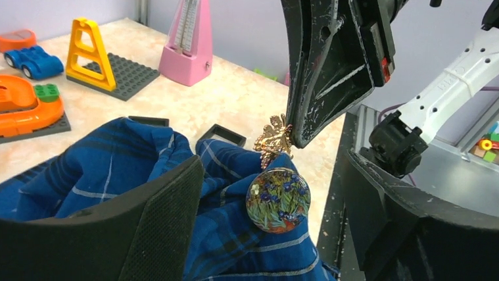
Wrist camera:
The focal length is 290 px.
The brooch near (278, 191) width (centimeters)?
4 centimeters

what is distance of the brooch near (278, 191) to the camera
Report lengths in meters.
0.18 meters

